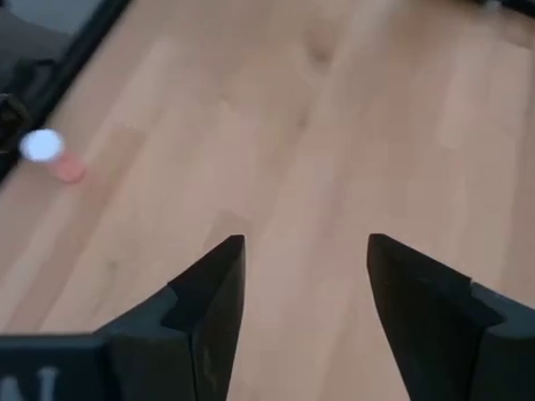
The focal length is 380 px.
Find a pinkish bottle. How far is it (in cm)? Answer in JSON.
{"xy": [41, 145], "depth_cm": 29.4}
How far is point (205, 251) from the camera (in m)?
0.344
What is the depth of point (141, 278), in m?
0.329
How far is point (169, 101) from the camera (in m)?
0.391
